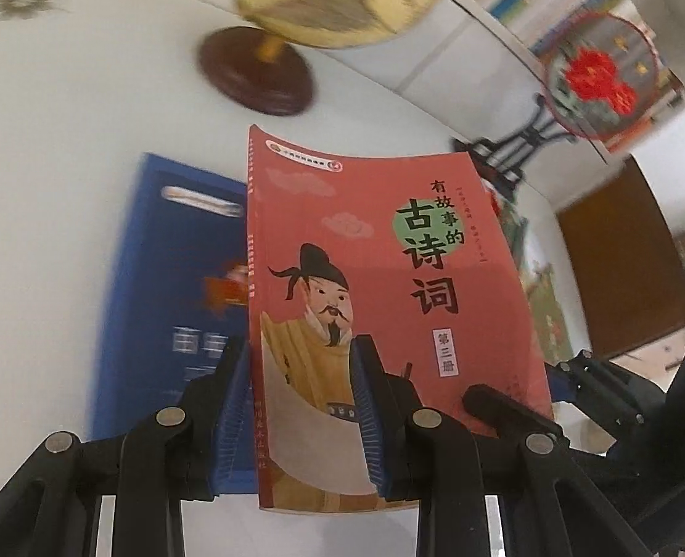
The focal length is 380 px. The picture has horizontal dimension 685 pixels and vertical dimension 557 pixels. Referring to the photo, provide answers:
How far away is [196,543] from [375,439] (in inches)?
6.68

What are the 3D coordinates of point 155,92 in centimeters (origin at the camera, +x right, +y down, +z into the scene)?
(-15.9, -15.9, 26.7)

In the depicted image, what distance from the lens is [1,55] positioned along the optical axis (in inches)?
7.04

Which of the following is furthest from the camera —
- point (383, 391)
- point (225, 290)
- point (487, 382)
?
point (225, 290)

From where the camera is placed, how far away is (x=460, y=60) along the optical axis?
0.463m

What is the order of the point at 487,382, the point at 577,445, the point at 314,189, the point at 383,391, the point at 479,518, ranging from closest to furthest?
1. the point at 479,518
2. the point at 383,391
3. the point at 487,382
4. the point at 314,189
5. the point at 577,445

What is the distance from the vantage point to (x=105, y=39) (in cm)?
25.2

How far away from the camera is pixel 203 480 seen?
6.7 centimetres

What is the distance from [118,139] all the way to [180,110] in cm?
6.6

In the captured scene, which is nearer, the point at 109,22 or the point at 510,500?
the point at 510,500

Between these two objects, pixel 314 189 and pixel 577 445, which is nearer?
pixel 314 189

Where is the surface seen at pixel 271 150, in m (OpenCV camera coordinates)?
(-0.043, -0.080, 0.222)

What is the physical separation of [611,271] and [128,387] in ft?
2.657

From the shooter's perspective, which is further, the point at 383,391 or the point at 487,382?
the point at 487,382

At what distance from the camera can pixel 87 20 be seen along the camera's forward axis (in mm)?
245

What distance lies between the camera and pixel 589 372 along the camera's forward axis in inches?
7.53

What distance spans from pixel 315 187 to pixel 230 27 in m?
0.267

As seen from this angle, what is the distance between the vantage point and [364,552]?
227 millimetres

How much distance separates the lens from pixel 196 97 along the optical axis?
0.292 meters

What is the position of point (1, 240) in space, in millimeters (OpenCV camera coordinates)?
(-206, -19, 159)

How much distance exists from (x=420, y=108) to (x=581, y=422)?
1.877 ft

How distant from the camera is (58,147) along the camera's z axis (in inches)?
7.88

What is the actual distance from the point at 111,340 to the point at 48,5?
1.166ft
